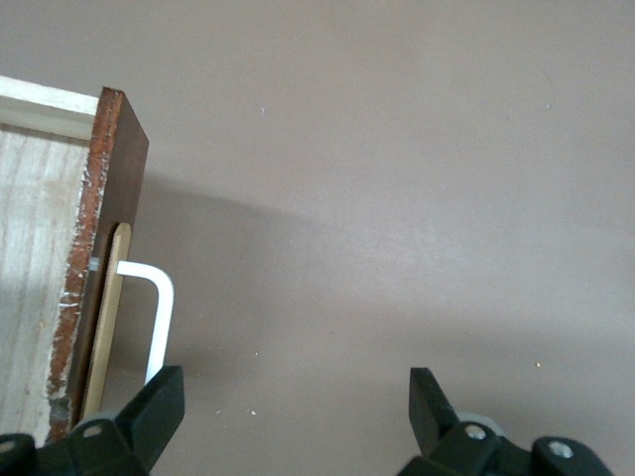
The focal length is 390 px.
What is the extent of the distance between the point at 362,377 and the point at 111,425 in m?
0.309

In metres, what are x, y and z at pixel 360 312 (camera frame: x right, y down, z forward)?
(0.041, 0.072, 0.391)

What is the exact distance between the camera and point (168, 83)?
0.366m

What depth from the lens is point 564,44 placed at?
46.9 centimetres

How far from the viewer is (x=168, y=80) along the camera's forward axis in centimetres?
36.6

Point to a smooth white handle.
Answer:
[163, 314]

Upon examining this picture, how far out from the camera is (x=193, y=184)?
14.40 inches

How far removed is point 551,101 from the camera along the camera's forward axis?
459mm

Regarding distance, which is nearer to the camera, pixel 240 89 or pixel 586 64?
pixel 240 89

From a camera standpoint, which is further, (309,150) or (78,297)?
(309,150)

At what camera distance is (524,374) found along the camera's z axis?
1.396 feet

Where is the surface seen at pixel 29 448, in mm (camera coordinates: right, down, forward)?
(-74, 52, 97)

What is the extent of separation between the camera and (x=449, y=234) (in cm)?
41.8

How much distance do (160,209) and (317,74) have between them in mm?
210

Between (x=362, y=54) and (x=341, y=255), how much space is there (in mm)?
218

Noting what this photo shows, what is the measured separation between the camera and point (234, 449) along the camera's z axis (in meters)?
0.357

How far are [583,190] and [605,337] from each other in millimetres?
176

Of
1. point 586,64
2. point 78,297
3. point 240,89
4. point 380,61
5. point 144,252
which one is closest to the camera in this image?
point 78,297
